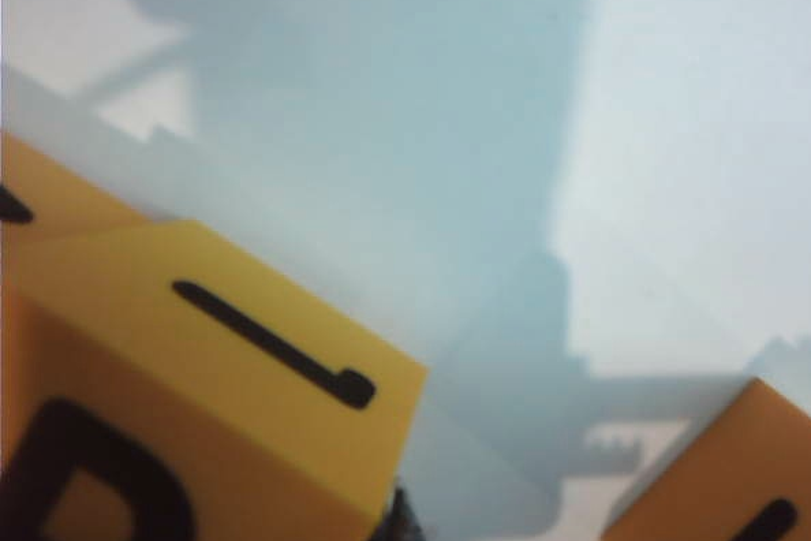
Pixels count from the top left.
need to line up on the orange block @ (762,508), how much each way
Right 68 mm / down 18 mm.

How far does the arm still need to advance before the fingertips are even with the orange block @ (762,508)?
14 mm.

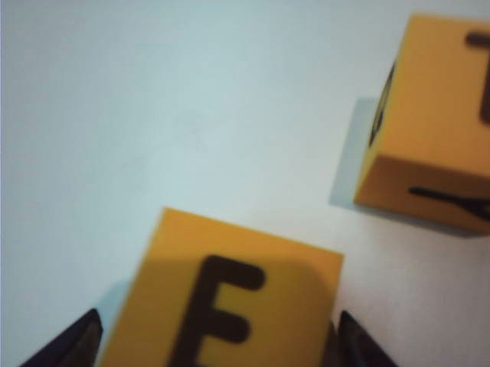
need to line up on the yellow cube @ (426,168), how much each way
Right 56 mm / up 37 mm.

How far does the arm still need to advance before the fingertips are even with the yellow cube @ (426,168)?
21 mm.

